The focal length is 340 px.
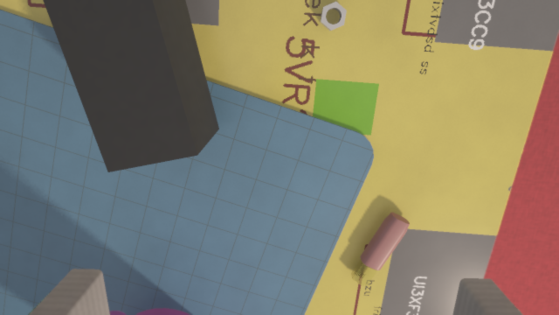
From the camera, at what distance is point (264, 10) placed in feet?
0.635

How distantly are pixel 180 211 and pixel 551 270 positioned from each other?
1.420m

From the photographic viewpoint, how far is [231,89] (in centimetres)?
20.5

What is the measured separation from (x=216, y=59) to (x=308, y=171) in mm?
89

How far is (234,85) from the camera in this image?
0.679 feet

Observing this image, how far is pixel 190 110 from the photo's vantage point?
0.164 metres

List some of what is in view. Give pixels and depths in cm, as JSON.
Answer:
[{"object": "plug", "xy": [380, 248], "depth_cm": 22.6}, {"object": "nut", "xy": [341, 12], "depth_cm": 18.7}, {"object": "block", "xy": [136, 78], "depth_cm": 15.1}]

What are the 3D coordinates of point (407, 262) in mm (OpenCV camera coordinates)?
(90, 73, 242)

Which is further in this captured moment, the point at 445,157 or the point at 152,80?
the point at 445,157

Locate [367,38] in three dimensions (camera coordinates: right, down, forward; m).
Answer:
(0.050, -0.068, 0.197)

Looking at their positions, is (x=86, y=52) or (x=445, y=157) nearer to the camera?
(x=86, y=52)

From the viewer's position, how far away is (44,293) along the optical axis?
25.5cm

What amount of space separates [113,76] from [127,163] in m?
0.040

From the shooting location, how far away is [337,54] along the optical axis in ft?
0.656

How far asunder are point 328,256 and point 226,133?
0.362 ft

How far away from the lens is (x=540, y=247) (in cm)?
115.0

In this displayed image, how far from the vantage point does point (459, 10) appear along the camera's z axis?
0.191 m

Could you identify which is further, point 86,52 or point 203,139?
point 203,139
